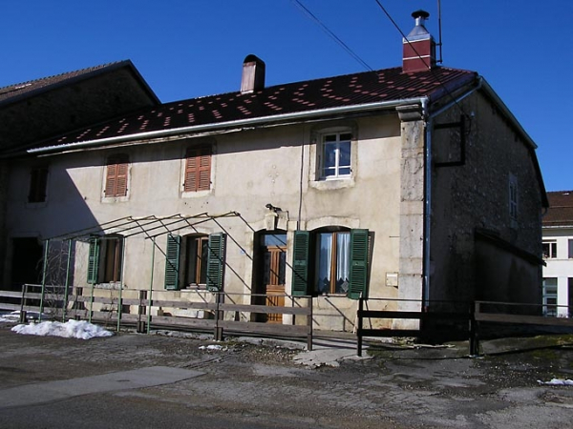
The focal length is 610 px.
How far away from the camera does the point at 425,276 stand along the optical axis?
1228 cm

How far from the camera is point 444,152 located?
45.3ft

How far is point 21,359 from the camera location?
34.0 ft

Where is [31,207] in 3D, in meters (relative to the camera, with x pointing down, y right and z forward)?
(-0.22, -7.92, 18.91)

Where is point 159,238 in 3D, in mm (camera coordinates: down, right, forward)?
(650, -3402, 16219)

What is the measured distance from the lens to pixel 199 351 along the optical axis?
11117 mm

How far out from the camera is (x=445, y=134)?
1396cm

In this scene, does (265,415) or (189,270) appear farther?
(189,270)

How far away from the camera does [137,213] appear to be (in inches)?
659

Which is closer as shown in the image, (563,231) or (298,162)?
(298,162)

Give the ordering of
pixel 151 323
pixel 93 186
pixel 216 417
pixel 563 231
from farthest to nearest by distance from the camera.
pixel 563 231 > pixel 93 186 > pixel 151 323 > pixel 216 417

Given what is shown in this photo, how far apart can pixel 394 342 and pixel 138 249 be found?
7.71 metres

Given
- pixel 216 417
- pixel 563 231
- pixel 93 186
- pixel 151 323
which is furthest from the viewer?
pixel 563 231

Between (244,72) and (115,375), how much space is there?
13.0 metres

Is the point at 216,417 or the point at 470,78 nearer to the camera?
the point at 216,417

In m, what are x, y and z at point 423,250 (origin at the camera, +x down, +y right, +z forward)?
(0.73, 2.78, 12.32)

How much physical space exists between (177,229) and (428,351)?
7.49m

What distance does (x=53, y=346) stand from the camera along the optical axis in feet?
38.6

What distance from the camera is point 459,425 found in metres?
6.38

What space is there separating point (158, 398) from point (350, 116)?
26.0ft

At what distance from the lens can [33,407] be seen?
661 centimetres

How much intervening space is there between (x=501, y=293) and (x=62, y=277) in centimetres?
1261

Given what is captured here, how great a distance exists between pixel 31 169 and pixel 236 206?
807 centimetres
